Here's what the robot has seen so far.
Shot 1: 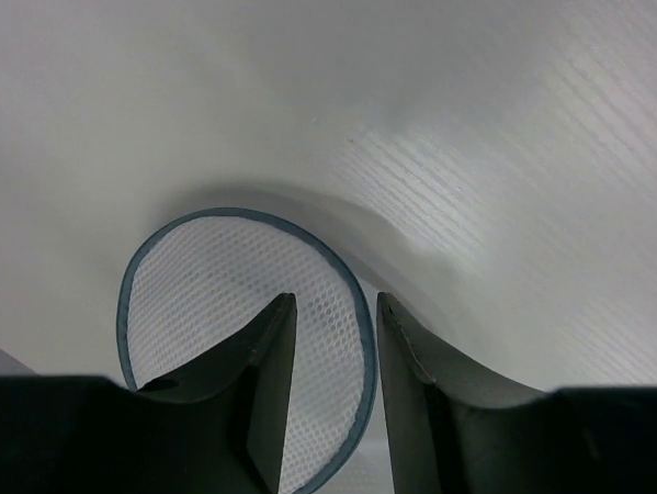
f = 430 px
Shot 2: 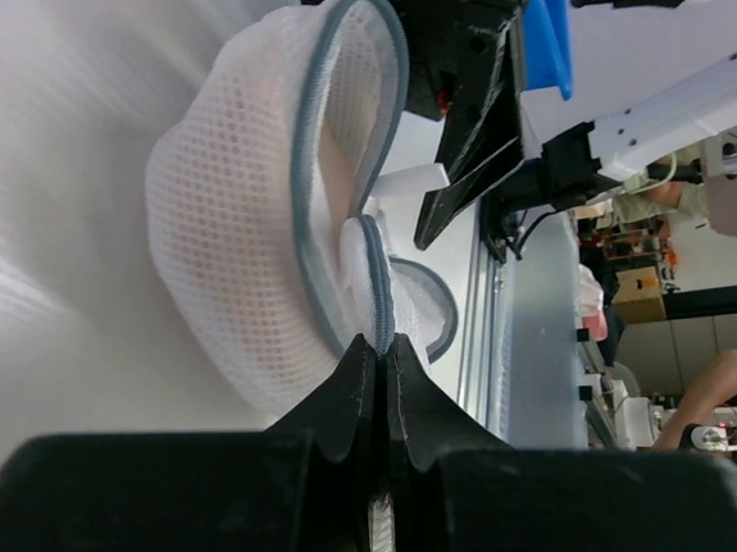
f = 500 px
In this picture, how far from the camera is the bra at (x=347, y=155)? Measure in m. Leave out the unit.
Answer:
0.191
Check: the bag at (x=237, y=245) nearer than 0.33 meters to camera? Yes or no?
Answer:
yes
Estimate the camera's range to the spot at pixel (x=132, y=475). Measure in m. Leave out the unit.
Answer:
0.033
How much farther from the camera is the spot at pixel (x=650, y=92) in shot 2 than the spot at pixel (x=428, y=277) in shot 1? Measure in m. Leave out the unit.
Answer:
0.582
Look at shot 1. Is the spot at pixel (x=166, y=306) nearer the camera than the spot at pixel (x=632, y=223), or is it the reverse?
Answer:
spot at pixel (x=632, y=223)
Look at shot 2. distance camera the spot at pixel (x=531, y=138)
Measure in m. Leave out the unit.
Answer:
0.895
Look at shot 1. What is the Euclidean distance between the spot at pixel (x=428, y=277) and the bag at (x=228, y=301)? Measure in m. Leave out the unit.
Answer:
0.103
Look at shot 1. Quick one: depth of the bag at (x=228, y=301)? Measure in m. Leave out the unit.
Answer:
0.219
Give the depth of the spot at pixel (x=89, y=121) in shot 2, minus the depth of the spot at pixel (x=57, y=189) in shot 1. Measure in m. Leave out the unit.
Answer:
-0.076
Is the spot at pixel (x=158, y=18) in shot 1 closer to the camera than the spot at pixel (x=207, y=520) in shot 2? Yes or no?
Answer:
no
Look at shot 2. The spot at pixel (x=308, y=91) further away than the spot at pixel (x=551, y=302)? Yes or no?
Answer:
no
